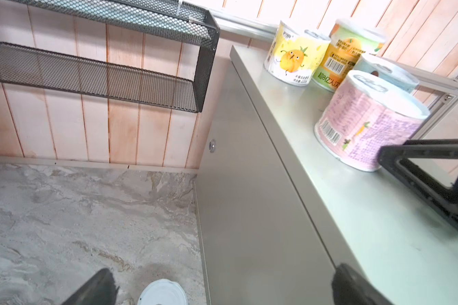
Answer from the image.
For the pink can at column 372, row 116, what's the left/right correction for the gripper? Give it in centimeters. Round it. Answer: Right 13cm
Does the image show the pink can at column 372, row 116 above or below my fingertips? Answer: Above
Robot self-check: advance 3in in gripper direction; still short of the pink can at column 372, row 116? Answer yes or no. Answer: Yes
